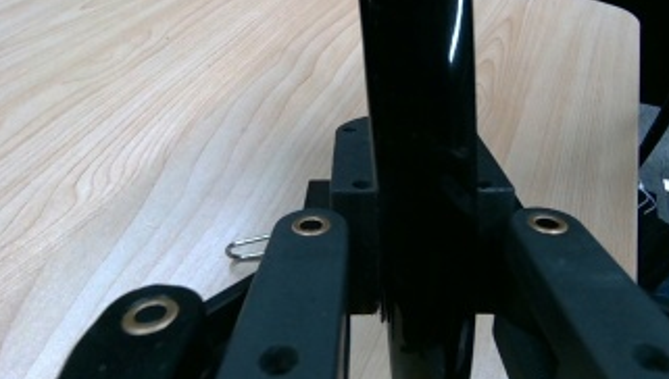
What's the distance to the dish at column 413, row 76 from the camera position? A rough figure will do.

About 7 centimetres

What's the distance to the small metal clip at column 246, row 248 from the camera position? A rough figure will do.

About 23 centimetres

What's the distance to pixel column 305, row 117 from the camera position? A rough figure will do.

About 29 centimetres

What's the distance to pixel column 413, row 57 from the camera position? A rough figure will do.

About 7 centimetres

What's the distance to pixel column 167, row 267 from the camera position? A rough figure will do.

About 22 centimetres

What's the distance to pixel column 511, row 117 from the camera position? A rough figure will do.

About 30 centimetres

